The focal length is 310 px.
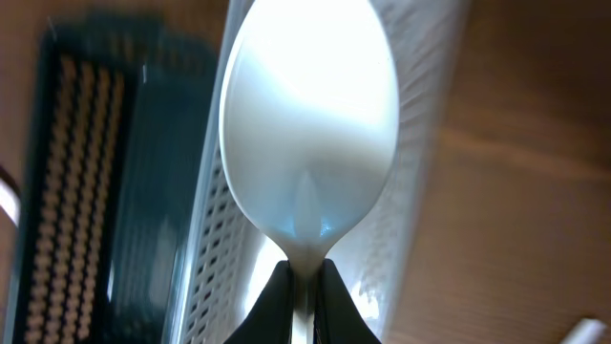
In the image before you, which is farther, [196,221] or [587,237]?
[587,237]

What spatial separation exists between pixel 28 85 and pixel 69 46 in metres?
0.142

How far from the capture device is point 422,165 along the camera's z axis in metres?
0.245

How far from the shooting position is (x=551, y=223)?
0.768 ft

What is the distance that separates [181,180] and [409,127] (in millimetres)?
197

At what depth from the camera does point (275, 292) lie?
0.238 feet

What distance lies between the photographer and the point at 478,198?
0.241m

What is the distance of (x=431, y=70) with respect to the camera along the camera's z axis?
0.239 metres

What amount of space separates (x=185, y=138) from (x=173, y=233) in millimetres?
87

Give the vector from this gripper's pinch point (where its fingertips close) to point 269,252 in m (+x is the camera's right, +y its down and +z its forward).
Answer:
(-0.028, 0.035, 0.169)

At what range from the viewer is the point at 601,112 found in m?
0.223

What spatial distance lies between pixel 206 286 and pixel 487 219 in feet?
0.715

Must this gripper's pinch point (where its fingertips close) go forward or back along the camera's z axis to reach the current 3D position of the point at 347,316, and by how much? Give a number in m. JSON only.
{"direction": "back", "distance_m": 0.032}

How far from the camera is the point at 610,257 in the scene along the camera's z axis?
23.0 cm

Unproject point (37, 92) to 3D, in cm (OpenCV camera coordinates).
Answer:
(-17.1, -5.1, 19.8)

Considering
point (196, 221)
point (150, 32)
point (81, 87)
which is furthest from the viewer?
point (150, 32)

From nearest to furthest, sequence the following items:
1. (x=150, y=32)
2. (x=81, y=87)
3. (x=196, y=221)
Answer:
(x=196, y=221) < (x=81, y=87) < (x=150, y=32)

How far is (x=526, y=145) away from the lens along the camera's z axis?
23.3cm

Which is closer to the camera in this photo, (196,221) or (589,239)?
(196,221)

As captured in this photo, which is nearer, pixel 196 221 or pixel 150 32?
pixel 196 221

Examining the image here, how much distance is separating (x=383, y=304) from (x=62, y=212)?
26.3 cm

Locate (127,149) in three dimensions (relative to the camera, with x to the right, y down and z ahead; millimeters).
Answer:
(-155, -19, 273)

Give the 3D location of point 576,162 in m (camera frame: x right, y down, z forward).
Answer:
(0.204, -0.006, 0.228)

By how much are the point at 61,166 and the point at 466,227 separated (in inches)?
12.18

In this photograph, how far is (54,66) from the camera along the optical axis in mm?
200

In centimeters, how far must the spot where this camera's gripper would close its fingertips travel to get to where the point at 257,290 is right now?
19.2

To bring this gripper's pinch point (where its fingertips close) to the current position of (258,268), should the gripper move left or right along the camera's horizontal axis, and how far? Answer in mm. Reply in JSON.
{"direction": "left", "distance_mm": 38}
